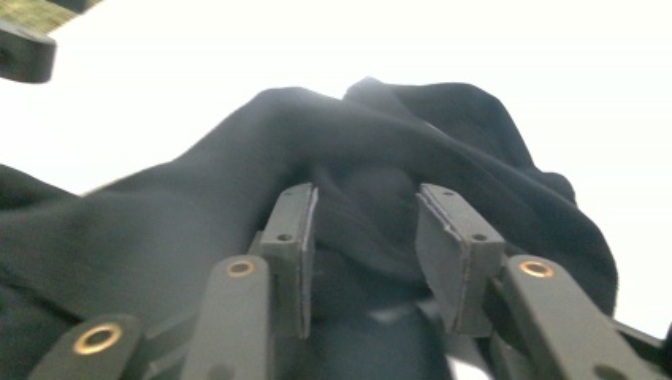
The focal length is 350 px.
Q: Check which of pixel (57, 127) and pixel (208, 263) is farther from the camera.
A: Pixel (57, 127), by depth.
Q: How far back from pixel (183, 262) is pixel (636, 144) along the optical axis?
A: That's about 0.062 m.
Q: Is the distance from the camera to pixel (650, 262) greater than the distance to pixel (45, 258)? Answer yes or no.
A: Yes
